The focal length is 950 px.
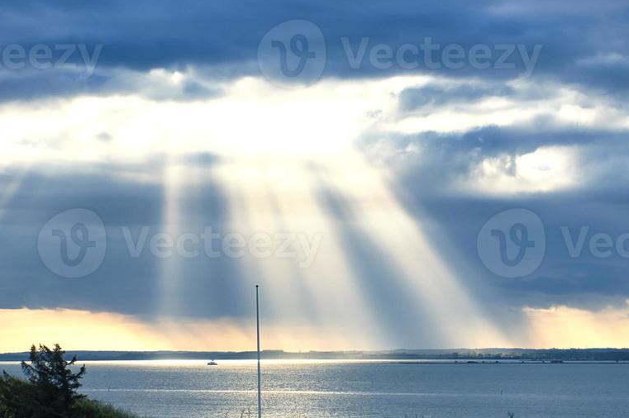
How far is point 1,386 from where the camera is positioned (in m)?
32.9

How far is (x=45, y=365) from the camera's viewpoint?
3204 cm

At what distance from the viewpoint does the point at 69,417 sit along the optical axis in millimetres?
31306

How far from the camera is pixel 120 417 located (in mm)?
34653

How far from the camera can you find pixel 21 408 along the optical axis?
31338 mm

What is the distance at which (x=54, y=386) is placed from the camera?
31939mm

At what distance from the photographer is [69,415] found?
103ft
